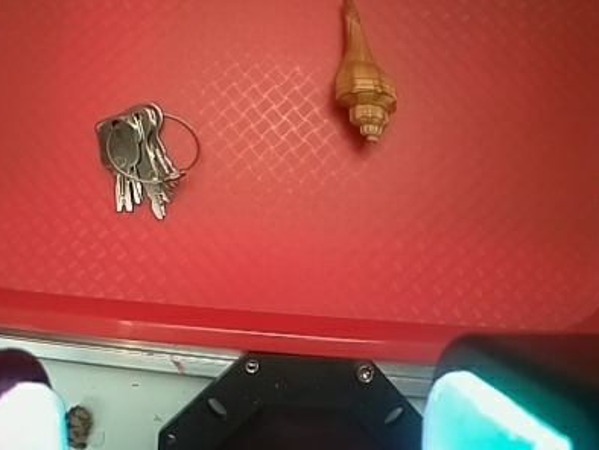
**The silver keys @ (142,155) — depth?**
27 cm.

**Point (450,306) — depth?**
30 cm.

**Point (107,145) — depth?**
26 cm.

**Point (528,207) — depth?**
30 cm.

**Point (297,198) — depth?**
29 cm.

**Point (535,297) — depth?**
30 cm.

